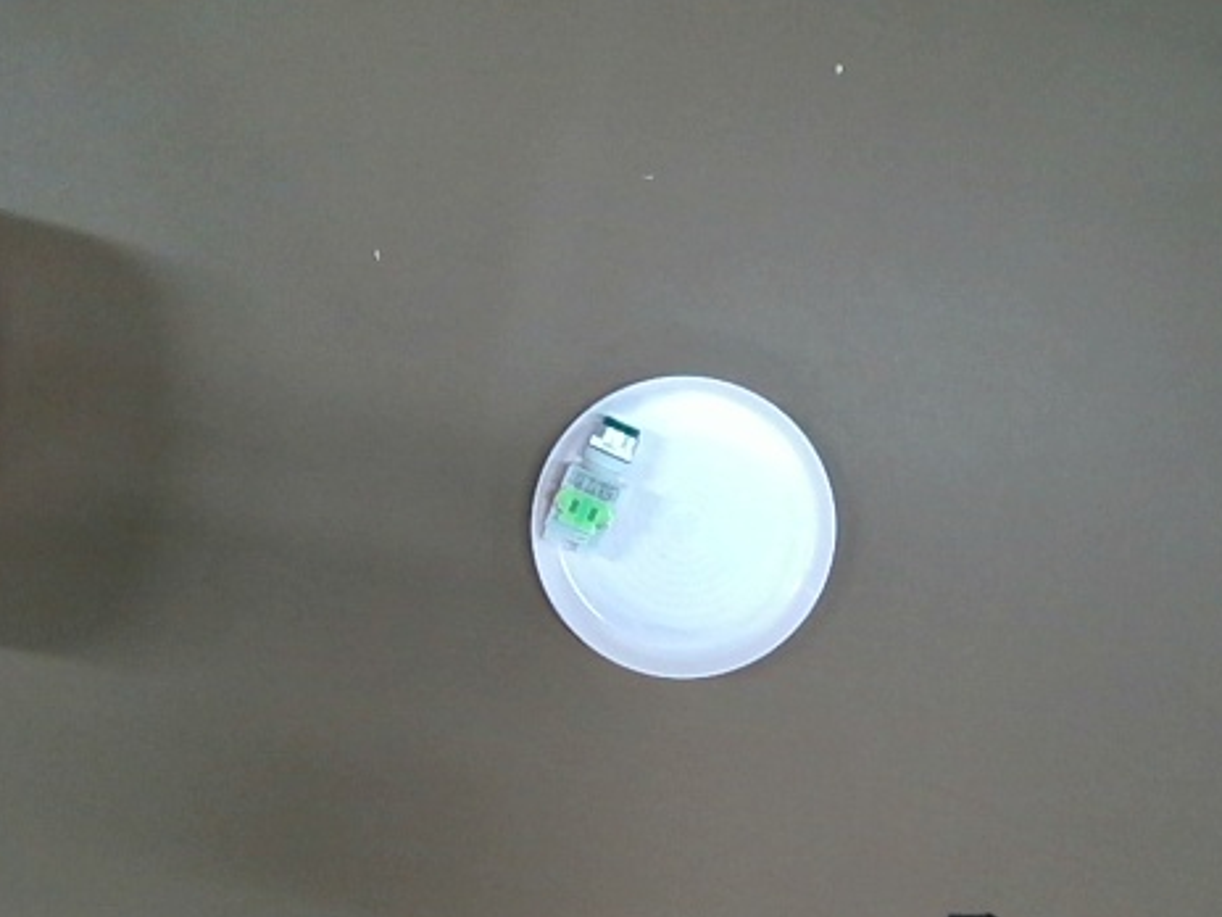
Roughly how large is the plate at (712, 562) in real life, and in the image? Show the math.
True size ~ 18.5 cm
Opposite edges: (683, 378), (683, 678)
Size in pixels = 678 - 378 = 300 px
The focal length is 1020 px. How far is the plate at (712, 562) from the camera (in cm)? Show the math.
Depth = focal length * true size / size in pixels = 1020 * 18.5 / 300 = 62.9 cm
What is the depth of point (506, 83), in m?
0.59
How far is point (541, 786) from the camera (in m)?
0.66
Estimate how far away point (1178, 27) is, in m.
0.60
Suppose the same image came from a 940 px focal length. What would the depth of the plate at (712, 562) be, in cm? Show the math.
Depth = focal length * true size / size in pixels = 940 * 18.5 / 300 = 58.0 cm
